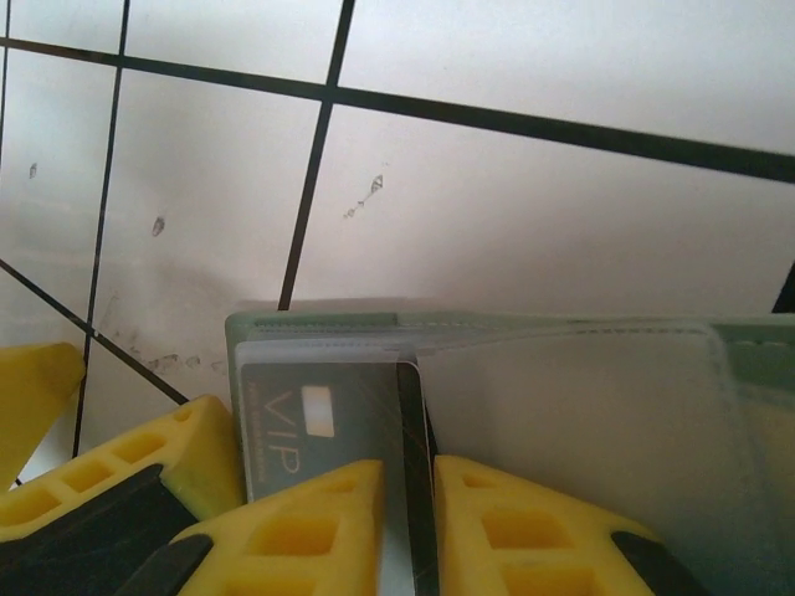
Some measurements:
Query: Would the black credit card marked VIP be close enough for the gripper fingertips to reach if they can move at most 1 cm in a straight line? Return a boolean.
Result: False
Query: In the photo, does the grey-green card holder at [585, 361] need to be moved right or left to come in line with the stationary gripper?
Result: Left.
